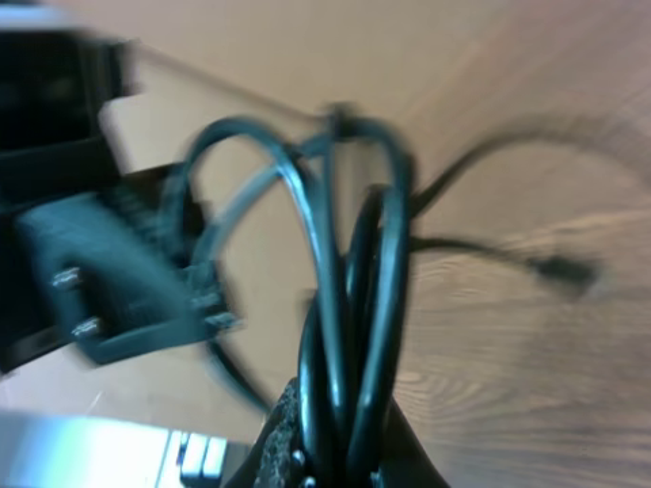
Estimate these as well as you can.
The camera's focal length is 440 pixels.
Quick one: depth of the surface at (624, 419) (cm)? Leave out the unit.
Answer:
30.5
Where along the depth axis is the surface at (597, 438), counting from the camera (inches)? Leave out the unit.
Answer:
12.7
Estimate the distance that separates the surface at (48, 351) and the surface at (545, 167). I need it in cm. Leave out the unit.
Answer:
45.9
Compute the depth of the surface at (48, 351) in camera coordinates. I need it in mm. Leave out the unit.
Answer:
184
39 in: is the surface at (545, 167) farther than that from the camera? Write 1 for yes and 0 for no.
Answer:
0
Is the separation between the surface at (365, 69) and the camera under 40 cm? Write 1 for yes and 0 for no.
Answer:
0
